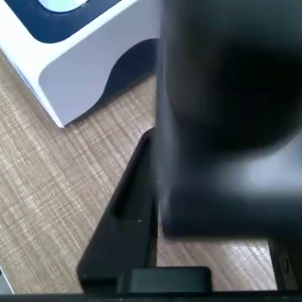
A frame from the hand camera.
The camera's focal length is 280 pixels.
1. Distance of the scanner at <73, 50> from the lens? I need it in mm.
124 mm
2. hey which is further back, the spot at pixel <134, 82> or the spot at pixel <47, 275>
the spot at pixel <134, 82>
3. How far does the spot at pixel <33, 137> sit from the scanner at <73, 50>? I need it in mm.
67 mm
4. Guess how far the spot at pixel <72, 62> is from the lens. I need it in mm.
130 mm
5. What depth does the camera see the spot at pixel <61, 80> at? I need it in mm.
133 mm
6. Determine whether the spot at pixel <10, 187> is positioned at a distance of less than 300 mm from the camera. (Y/N)
Y
7. I need the actual distance from the spot at pixel <134, 82> to the spot at pixel <47, 275>, not the on-screen one. I need it in mm.
119 mm
8. Please tell me the depth of the spot at pixel <58, 169> as seen from the camera. I need it in mm.
163 mm
